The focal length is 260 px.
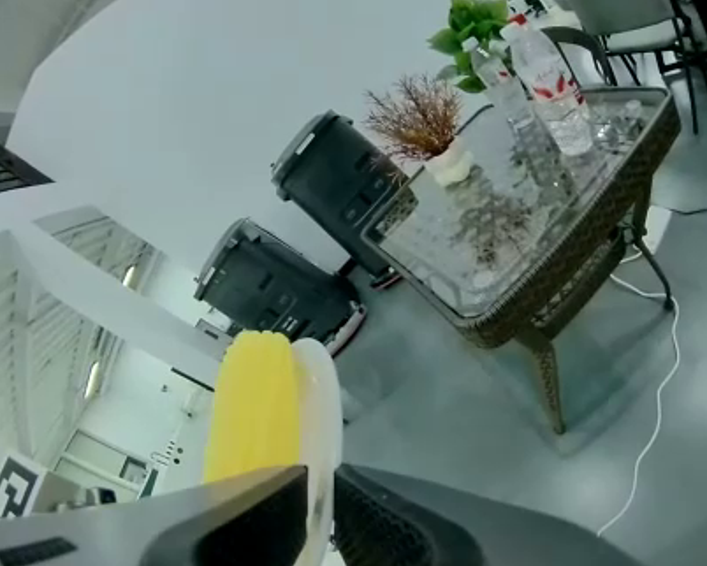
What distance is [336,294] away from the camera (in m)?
1.802

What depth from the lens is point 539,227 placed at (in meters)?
0.376

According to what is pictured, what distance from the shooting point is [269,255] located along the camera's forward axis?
163.2 cm

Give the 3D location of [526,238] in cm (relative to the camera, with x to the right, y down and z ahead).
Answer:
(26.3, -7.7, 38.2)

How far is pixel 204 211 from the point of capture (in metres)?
2.007

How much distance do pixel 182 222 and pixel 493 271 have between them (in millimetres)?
2354

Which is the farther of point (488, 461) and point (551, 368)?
point (488, 461)

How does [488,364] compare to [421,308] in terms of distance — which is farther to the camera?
[421,308]

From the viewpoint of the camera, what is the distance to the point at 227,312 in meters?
1.634

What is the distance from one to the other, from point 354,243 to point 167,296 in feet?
14.085

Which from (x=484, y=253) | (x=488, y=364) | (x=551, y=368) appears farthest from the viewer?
(x=488, y=364)

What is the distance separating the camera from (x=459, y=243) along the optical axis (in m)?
0.501

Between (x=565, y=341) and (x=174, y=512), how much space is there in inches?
42.52

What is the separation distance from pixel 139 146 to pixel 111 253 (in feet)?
7.870

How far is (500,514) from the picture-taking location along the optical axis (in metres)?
0.055

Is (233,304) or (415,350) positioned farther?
(233,304)

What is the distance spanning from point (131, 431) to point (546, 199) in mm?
7061

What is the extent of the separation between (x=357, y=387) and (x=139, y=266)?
15.232ft

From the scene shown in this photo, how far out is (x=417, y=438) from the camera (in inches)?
37.21

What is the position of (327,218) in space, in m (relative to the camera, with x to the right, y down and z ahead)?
(-0.150, -0.391, 1.631)

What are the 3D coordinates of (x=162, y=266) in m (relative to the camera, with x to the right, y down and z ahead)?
(-3.395, -0.444, 4.183)

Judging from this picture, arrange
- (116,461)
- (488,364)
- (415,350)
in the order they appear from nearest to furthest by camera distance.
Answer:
1. (488,364)
2. (415,350)
3. (116,461)

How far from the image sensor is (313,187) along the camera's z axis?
5.012 feet
